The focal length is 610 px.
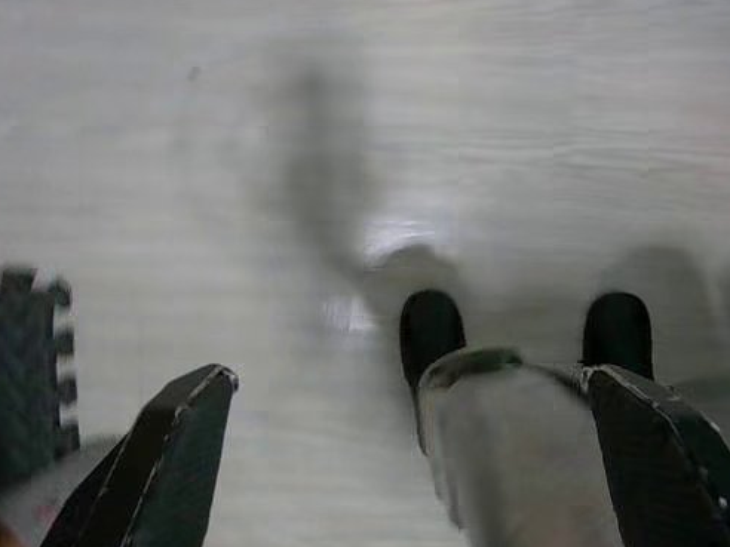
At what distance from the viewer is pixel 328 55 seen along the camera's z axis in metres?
0.649

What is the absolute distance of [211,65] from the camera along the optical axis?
655 mm

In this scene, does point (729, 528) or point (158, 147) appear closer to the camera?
point (729, 528)

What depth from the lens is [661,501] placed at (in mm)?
83

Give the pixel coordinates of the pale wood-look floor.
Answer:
(512, 116)

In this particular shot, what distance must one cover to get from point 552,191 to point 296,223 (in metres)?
0.282

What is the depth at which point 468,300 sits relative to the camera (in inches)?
26.46

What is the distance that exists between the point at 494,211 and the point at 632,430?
22.93 inches

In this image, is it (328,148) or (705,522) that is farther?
(328,148)

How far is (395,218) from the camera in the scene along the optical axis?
2.179 feet

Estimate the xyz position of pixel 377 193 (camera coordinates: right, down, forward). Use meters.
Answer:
(0.014, -0.088, 0.662)

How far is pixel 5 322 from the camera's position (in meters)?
0.676

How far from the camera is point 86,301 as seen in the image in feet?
2.264

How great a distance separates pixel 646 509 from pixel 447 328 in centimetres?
55.4

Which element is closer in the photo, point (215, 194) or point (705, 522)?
point (705, 522)

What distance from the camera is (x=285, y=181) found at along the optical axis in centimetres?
66.5

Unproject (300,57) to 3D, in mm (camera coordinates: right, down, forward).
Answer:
(-69, -232, 651)

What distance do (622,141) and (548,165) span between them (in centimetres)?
8.3
